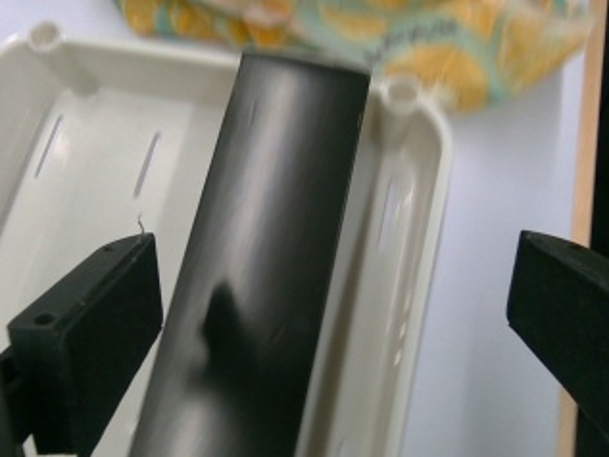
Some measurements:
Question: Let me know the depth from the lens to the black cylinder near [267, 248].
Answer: 13.3 centimeters.

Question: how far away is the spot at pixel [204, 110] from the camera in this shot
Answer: 20.8 centimeters.

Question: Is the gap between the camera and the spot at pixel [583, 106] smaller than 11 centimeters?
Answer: No.

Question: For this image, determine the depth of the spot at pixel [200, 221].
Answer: 13.6 centimeters.

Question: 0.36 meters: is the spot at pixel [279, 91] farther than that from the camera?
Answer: No.

